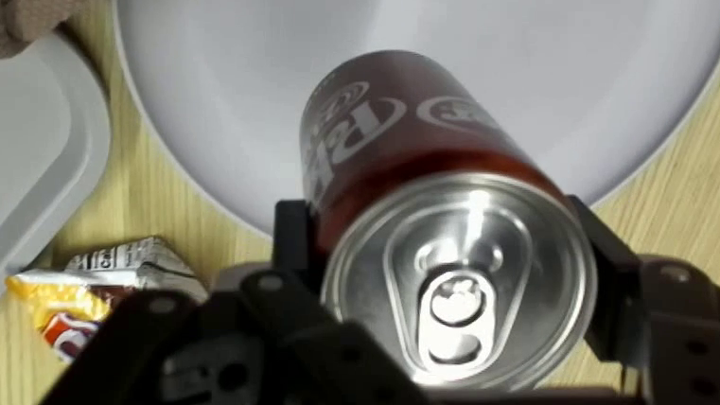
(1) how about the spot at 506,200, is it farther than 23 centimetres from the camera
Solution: Nope.
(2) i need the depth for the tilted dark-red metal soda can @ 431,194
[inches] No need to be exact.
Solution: 5 inches from the camera.
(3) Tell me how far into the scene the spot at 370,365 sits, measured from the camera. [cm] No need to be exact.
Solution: 9 centimetres, roughly.
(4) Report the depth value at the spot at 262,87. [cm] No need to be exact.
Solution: Looks like 30 centimetres.
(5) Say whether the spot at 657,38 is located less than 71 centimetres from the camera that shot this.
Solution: Yep.
